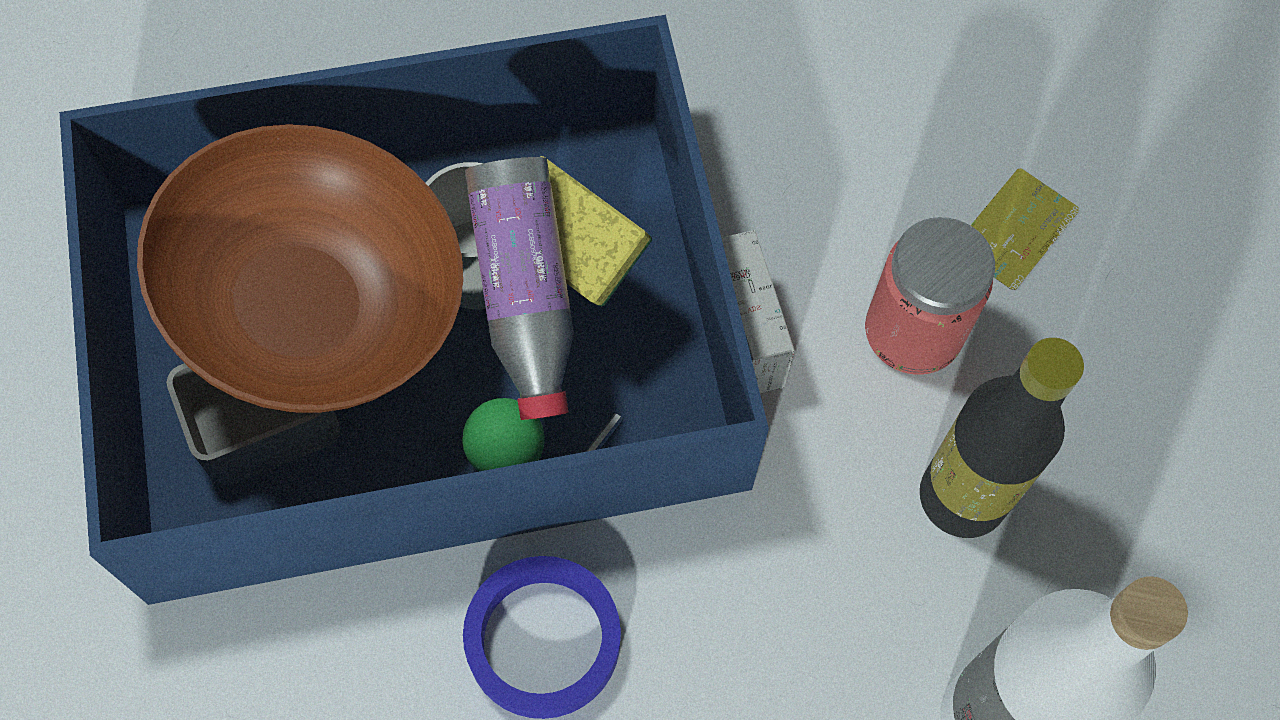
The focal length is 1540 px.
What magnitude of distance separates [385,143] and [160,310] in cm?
23.7

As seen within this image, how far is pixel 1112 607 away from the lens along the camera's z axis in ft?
2.326

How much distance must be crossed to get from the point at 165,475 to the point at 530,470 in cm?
27.7

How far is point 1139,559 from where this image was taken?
1.014m

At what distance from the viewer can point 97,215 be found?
1.017 meters

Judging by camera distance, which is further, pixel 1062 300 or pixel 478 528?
pixel 1062 300

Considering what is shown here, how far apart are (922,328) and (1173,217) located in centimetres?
25.3

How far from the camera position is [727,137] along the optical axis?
1132 mm

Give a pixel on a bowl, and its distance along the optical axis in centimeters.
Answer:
[299,268], 99.7 centimeters

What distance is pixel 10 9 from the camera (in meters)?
1.165

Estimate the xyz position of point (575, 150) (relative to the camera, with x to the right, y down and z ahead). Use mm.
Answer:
(-47, -153, 1123)

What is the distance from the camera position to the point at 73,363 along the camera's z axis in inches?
41.56

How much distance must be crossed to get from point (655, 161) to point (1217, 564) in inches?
18.69

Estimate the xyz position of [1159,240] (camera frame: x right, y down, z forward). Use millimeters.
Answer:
(373, -86, 1105)

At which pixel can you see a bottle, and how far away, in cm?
[523,278], 92.4 cm

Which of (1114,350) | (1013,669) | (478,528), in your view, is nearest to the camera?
(1013,669)

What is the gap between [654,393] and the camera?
1.051m

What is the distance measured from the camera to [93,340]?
0.949 metres

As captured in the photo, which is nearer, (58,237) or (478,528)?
(478,528)
